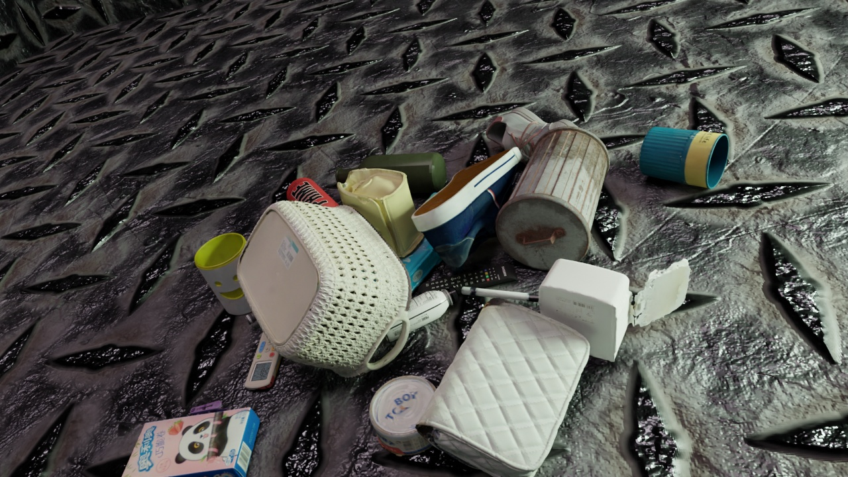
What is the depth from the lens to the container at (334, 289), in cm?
80.8
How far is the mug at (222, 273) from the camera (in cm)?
96.2
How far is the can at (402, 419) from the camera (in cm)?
71.4
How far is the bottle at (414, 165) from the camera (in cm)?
111.5
